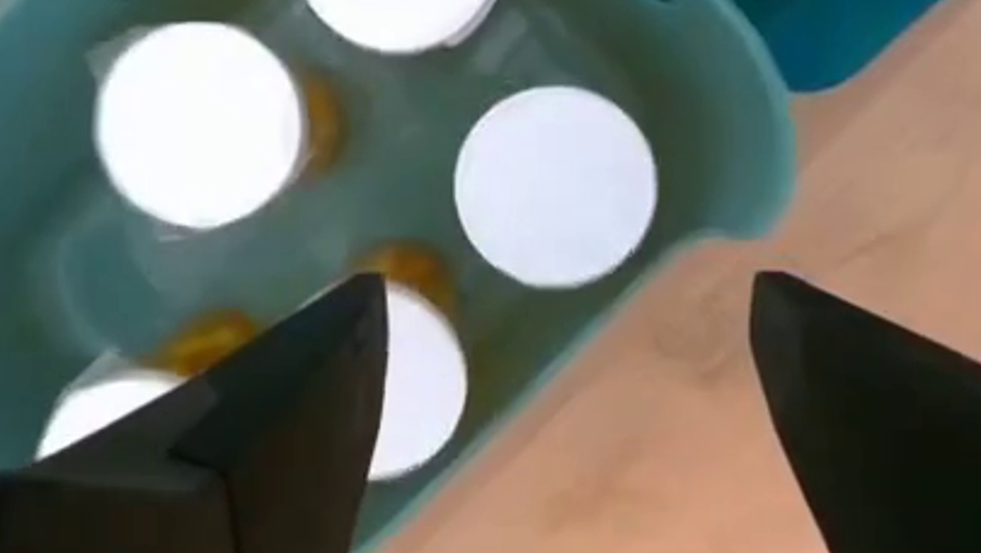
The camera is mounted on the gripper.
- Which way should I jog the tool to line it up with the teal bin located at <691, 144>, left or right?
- right
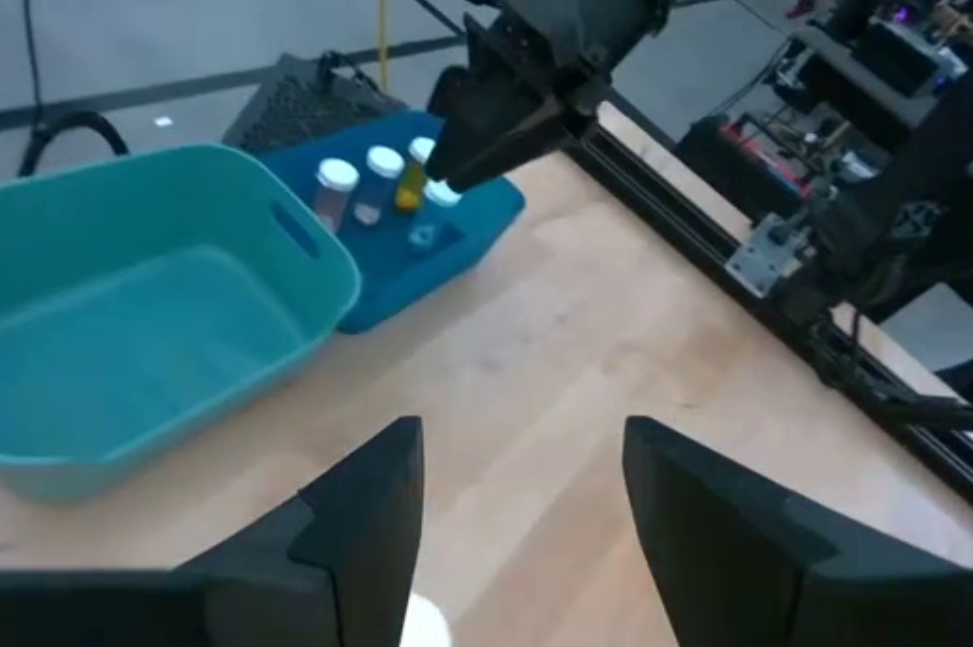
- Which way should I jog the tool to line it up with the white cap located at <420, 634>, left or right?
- left
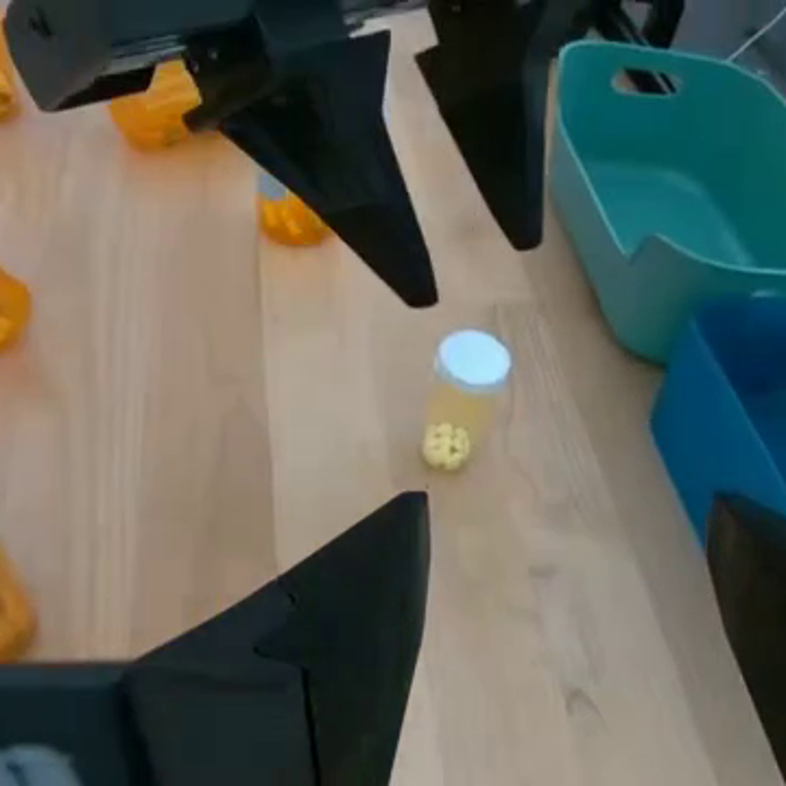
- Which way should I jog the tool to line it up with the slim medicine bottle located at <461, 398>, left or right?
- left
